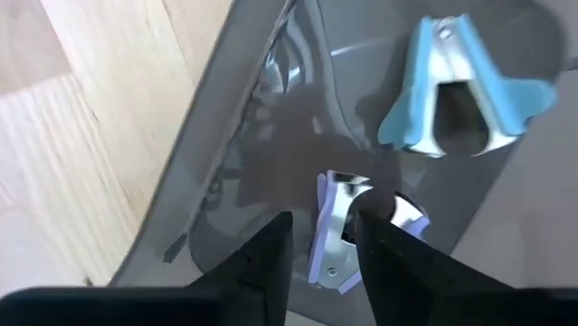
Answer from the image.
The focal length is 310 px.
**In this image, is the spot at (x=51, y=158) over 200 millimetres away from the camera?**
no

**Depth of the spot at (x=527, y=184) from the viewer, in millimetres? Leave out the unit.**
147

**Check whether the spot at (x=525, y=204) lies at a greater depth than the spot at (x=412, y=218).**
yes

